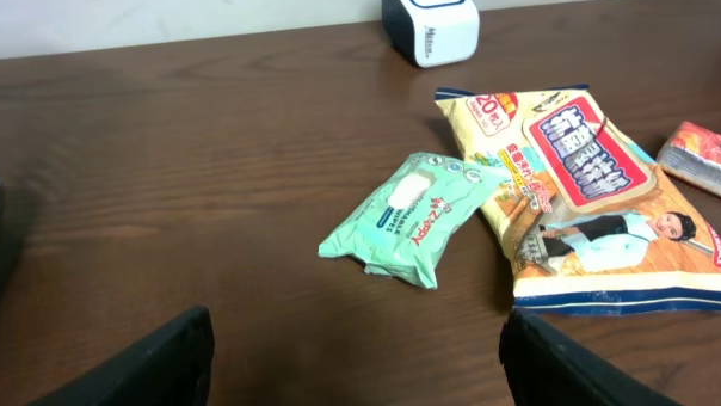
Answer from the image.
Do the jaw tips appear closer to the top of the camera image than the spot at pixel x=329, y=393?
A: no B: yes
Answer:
B
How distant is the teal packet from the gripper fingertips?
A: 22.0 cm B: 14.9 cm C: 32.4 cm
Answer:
B
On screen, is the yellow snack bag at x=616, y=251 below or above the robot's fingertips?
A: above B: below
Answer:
A
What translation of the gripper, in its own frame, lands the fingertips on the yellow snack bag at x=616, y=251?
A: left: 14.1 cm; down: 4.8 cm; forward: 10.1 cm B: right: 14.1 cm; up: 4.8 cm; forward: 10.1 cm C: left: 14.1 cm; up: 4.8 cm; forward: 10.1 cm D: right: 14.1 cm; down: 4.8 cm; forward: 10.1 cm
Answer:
D
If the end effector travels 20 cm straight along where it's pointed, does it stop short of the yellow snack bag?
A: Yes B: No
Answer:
B
